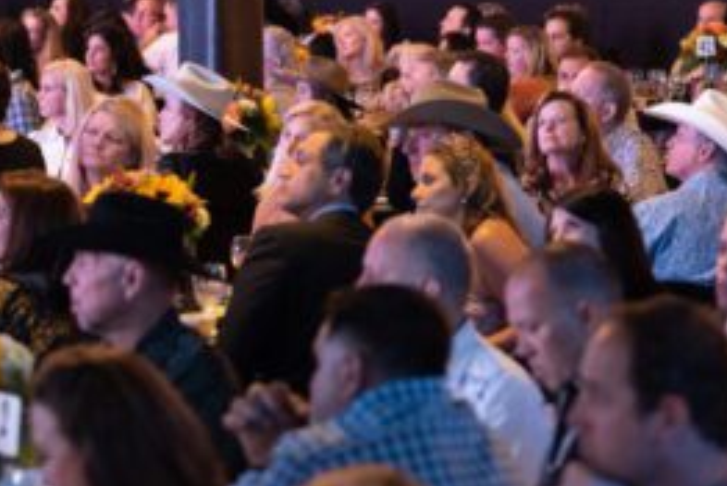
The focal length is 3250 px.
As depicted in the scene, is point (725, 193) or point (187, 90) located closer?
point (725, 193)

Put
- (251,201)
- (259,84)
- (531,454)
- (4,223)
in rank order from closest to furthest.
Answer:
(531,454)
(4,223)
(251,201)
(259,84)

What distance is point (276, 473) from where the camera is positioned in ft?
16.6

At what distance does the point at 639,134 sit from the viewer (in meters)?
11.4

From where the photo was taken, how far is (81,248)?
6644 mm

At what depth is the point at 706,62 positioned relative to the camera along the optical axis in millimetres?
15833

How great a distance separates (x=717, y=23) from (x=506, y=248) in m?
8.12

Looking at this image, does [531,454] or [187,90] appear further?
[187,90]

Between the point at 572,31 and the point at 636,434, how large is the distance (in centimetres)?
1147

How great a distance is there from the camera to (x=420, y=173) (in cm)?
878

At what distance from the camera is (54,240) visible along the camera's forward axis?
22.5 ft

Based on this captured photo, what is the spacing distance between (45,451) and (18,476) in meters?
0.80

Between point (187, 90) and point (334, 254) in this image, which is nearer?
point (334, 254)

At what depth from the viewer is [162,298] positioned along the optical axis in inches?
261

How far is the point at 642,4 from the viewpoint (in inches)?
740

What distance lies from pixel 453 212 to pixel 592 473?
3.96 m

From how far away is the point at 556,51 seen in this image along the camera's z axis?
15.8 meters

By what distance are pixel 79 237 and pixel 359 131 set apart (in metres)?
2.18

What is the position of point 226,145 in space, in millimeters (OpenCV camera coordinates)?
(-472, -334, 11149)

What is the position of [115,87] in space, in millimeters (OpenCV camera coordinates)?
(-1098, -687, 14322)

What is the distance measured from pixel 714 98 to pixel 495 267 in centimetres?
174

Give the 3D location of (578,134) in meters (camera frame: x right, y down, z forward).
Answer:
(0.66, -0.33, 9.92)

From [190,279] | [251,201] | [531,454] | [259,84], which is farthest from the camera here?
[259,84]
